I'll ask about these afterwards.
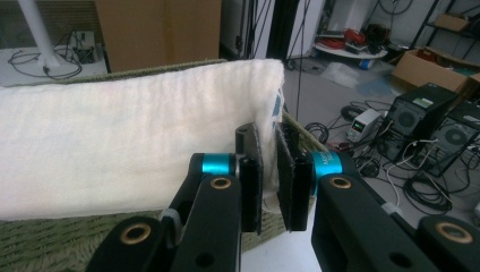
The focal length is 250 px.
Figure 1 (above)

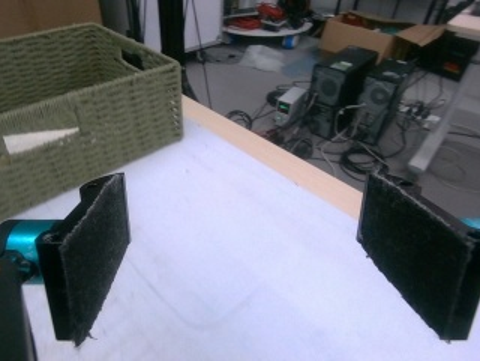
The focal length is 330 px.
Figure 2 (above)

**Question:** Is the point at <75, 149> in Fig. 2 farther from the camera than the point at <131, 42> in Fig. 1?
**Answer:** no

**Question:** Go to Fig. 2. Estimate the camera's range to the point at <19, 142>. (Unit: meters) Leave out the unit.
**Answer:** 0.33

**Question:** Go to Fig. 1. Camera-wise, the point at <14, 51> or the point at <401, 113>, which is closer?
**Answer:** point at <401, 113>

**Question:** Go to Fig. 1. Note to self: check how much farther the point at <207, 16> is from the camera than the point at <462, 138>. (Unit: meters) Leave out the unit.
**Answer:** 0.48

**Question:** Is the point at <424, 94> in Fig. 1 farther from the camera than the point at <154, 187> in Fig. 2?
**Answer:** yes

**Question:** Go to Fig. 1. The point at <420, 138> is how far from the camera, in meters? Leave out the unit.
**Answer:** 1.35

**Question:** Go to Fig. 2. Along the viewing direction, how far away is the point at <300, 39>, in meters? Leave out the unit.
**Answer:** 3.00

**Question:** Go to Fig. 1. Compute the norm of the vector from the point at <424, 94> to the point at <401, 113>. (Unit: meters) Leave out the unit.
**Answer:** 0.18

